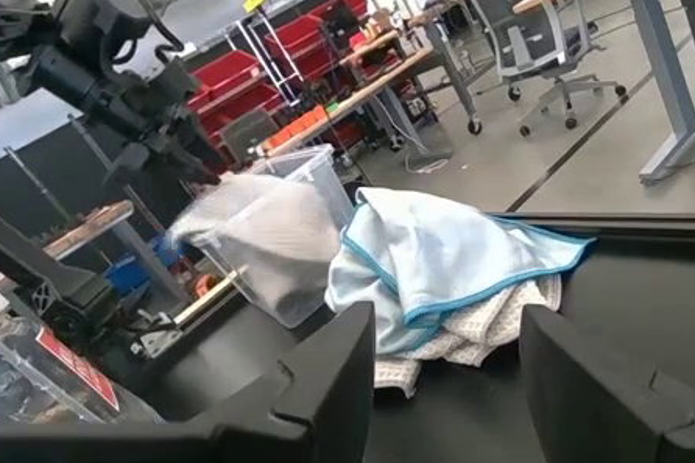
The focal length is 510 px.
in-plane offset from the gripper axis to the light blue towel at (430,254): Right: 1 cm, down: 9 cm.
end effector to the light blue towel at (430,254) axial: 26 cm.
